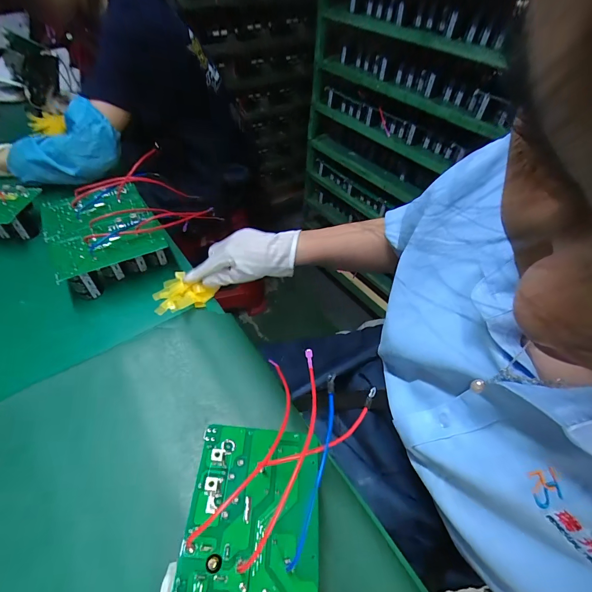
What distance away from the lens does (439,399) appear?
310 mm

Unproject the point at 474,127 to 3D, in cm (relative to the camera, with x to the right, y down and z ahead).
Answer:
(41.6, -39.3, 77.3)

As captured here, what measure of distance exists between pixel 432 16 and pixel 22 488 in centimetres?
121.1

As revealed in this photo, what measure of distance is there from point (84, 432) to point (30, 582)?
5.07 inches

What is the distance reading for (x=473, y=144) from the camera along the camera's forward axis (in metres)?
0.835

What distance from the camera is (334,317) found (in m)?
1.563

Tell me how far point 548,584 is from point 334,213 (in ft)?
4.213

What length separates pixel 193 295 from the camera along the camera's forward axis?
0.504 m

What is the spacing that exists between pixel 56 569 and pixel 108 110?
69.1 cm

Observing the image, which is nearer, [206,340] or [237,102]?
[206,340]

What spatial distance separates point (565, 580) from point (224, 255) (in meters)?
0.443

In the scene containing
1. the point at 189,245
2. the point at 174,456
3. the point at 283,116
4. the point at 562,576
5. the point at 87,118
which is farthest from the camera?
the point at 283,116

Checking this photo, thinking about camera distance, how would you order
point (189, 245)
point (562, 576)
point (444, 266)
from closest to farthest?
point (562, 576) < point (444, 266) < point (189, 245)

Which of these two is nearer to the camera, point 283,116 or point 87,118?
point 87,118

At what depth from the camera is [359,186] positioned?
1157 millimetres

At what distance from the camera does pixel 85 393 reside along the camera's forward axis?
0.408m

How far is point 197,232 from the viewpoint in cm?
105.9

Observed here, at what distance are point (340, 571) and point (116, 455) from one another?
0.835ft

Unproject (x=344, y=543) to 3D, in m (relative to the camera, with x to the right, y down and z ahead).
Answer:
(0.047, 0.238, 0.318)

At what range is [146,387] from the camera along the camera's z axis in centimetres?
41.9

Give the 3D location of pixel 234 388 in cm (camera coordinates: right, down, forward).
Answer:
(-8.0, 11.9, 42.8)

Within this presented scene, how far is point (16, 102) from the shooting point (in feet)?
3.109

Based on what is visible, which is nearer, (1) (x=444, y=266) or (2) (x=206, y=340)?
(1) (x=444, y=266)
